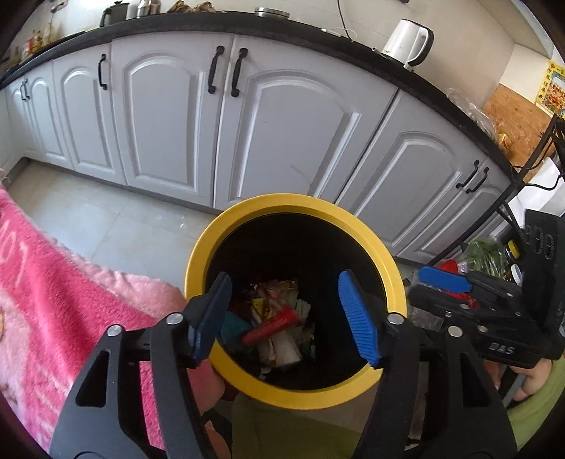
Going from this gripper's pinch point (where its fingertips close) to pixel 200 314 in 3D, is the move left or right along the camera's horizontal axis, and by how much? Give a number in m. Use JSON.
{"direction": "left", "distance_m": 0.033}

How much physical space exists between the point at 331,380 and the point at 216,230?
22.5 centimetres

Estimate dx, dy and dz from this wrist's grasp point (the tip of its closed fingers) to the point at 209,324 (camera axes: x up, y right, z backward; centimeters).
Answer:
(-0.7, -3.0, 5.0)

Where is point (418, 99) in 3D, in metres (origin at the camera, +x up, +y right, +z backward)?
(0.298, 0.324, -0.379)

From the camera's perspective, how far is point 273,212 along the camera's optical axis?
0.981 ft

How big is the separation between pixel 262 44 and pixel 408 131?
0.410 meters

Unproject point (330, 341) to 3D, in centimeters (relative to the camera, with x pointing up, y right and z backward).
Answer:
(-20.7, 8.5, -33.8)

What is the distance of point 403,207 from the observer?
65.4 centimetres

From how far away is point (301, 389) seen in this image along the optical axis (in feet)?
0.570

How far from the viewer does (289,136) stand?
530mm

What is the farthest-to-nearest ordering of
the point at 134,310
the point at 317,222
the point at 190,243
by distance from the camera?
the point at 190,243, the point at 317,222, the point at 134,310

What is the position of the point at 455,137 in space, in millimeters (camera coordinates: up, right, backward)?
(242, 483, -426)

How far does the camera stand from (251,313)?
340mm

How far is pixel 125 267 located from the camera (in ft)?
2.097

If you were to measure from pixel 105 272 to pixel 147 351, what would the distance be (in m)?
0.132

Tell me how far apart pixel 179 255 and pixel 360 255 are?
0.657 meters

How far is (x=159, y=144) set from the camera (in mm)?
576

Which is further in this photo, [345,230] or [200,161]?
[200,161]

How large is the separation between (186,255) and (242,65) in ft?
2.125

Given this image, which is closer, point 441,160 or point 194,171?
point 441,160

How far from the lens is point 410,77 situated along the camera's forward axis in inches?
13.26

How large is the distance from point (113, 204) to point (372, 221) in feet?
3.531

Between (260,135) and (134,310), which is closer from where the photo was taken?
(134,310)

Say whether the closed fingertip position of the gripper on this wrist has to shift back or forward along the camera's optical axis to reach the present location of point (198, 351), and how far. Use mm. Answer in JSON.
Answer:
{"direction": "back", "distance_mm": 65}

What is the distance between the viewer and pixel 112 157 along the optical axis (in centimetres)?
61.9

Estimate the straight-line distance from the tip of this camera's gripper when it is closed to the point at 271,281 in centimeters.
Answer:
27.6

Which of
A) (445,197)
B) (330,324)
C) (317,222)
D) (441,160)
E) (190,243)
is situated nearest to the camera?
(317,222)
